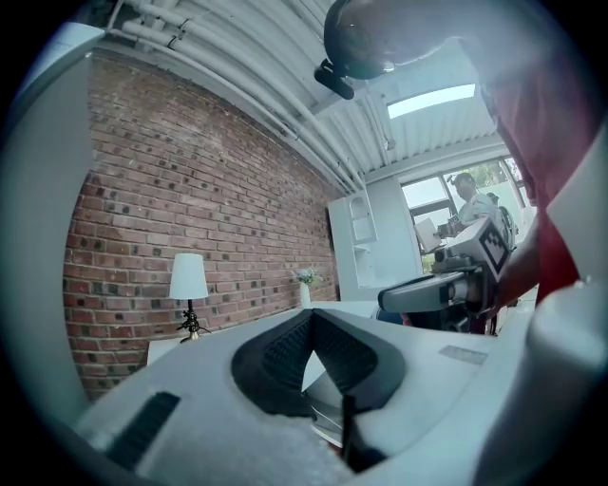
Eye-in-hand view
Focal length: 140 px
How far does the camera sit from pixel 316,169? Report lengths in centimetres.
Around 212cm.
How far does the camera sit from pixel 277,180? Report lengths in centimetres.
Around 131cm.
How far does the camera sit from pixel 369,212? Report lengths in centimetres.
Around 158cm.
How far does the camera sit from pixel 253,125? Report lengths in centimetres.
Around 116cm.
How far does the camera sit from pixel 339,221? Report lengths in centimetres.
Around 179cm.
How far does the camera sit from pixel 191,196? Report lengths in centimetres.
Around 67cm.
